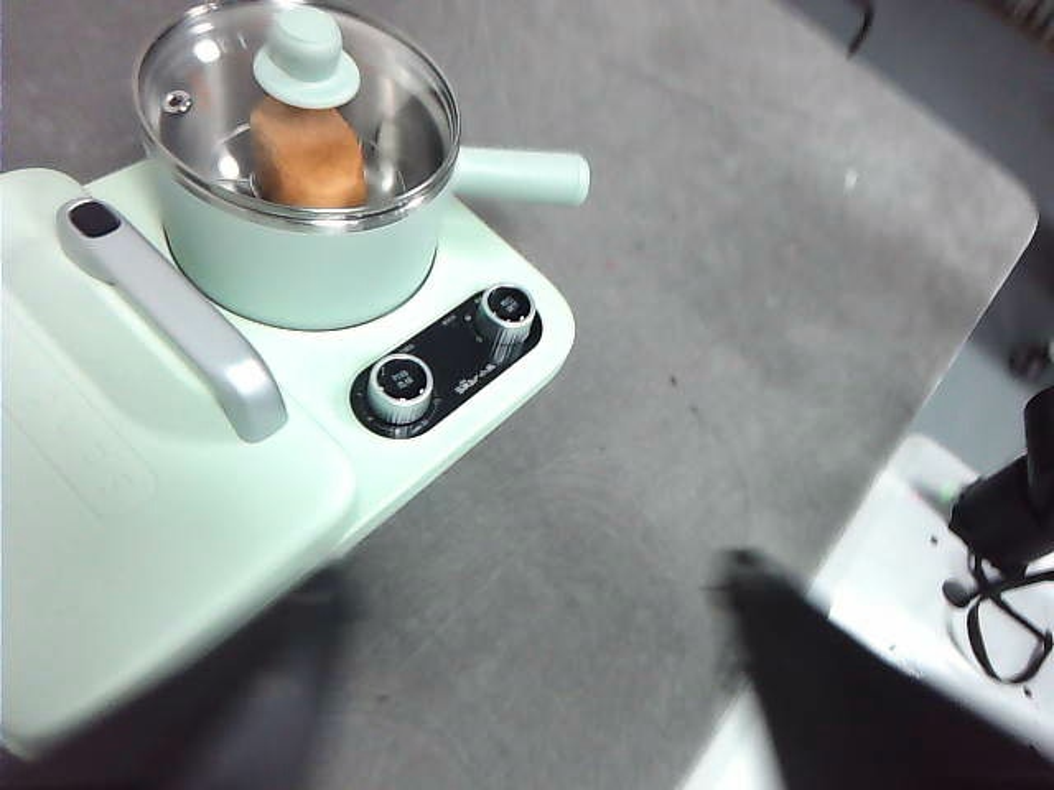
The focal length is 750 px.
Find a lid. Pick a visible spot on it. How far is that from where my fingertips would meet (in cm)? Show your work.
Where the fingertips would meet: at (545, 575), depth ~ 12.3 cm
Lid: at (200, 91), depth ~ 37.3 cm
Forward = object depth - fingertip depth = 37.3 - 12.3 = 25.0 cm
Right of the fingertips ~ -16.9 cm
Down from the fingertips ~ -18.1 cm
Distance = sqrt(forward**2 + right**2 + down**2) = sqrt(25.0**2 + (-16.9)**2 + (-18.1)**2) = 35.2 cm
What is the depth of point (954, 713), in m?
0.076
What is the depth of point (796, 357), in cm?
58.1
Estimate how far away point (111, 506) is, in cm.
31.6
